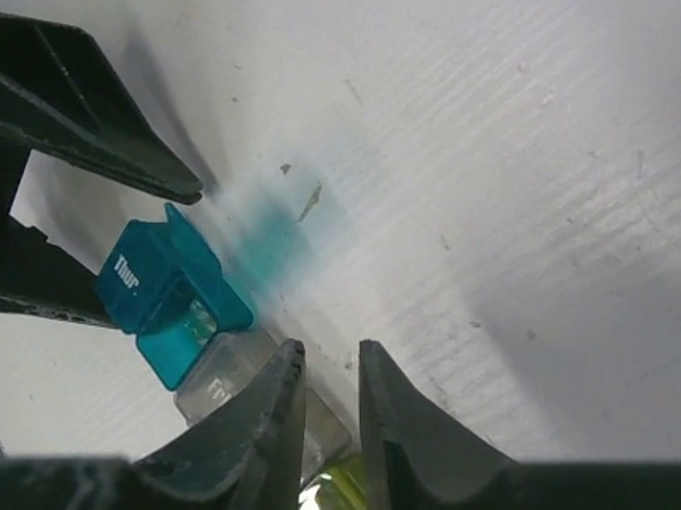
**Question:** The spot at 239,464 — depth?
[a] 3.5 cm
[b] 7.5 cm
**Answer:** b

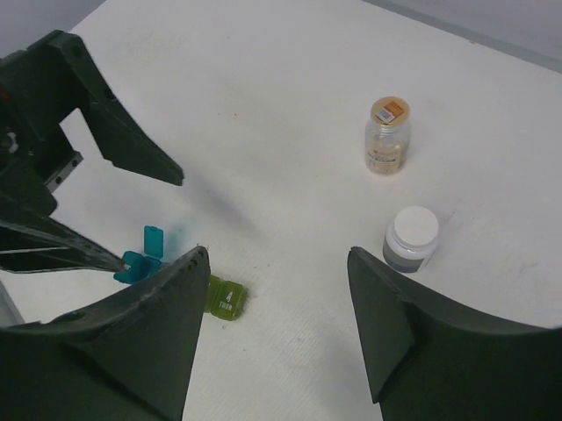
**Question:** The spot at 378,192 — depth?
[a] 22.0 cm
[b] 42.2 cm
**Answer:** b

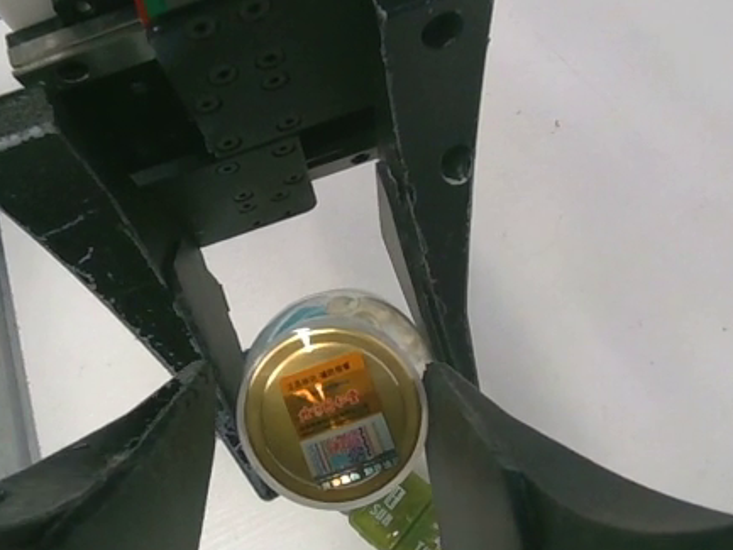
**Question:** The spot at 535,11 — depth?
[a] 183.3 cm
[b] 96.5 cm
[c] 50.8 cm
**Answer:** c

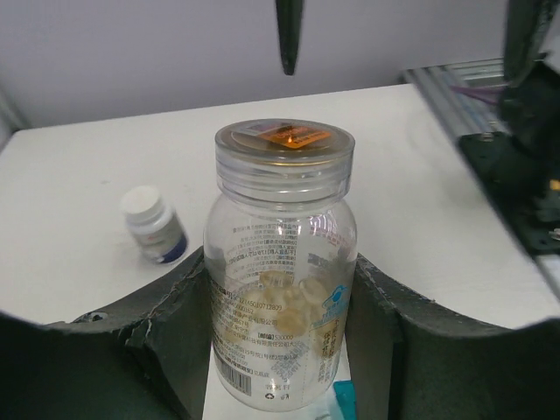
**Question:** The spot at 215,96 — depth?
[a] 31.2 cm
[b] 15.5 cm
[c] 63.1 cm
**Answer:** c

